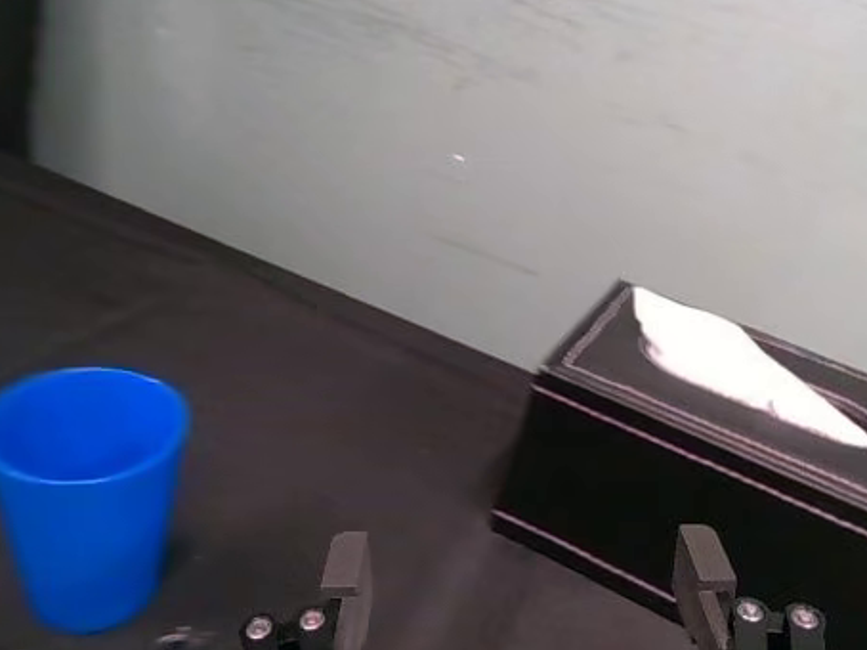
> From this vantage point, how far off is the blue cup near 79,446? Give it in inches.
around 11.5 inches
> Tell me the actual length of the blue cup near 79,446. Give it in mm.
around 93 millimeters
